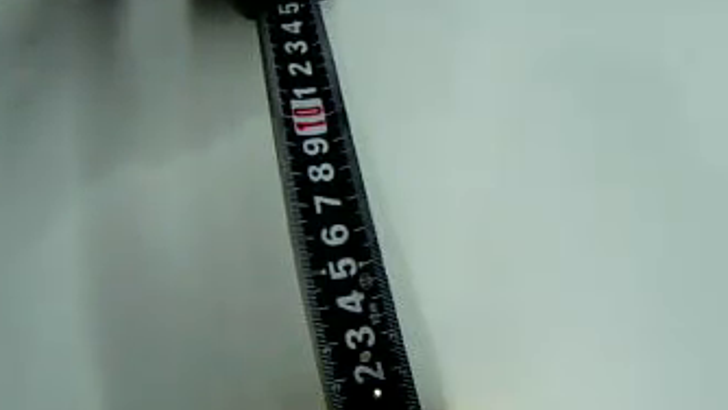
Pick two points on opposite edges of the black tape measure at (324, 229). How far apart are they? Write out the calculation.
Real size ≈ 2.2 cm
Edge pixels: (292, 238), (370, 218)
Size in the image = √((370 - 292)² + (238 - 218)²) = 81 px
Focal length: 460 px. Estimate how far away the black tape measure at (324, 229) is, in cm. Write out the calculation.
Distance = focal length × real size / size in the image = 460 × 2.2 / 81 = 12.5 cm
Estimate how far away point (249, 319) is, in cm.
13.5
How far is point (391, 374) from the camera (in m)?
0.115
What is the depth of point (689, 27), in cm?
15.8
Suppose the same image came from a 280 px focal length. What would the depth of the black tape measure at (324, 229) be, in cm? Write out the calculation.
Distance = focal length × real size / size in the image = 280 × 2.2 / 81 = 7.6 cm
